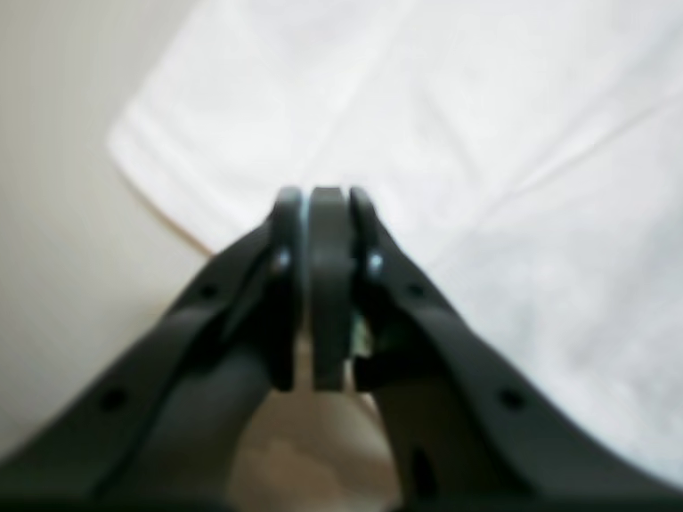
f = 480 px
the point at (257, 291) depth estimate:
3.5 inches
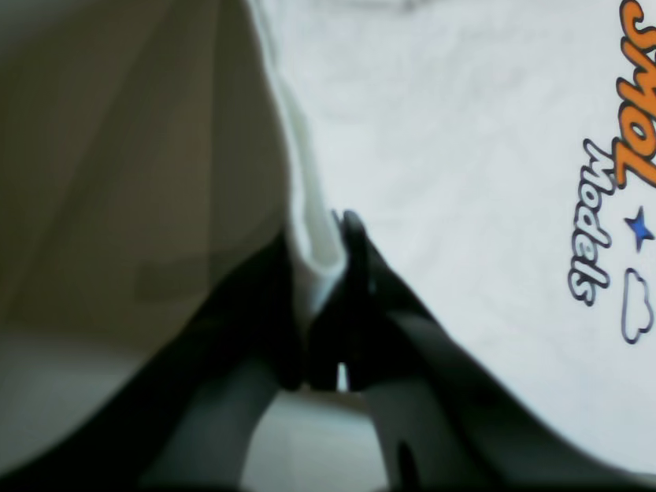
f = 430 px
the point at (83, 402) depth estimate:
5.3 inches
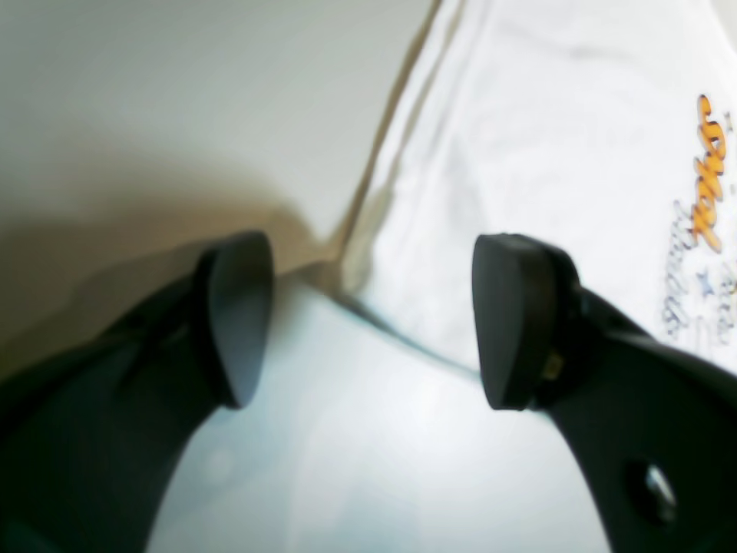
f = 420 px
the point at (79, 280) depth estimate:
4.1 inches
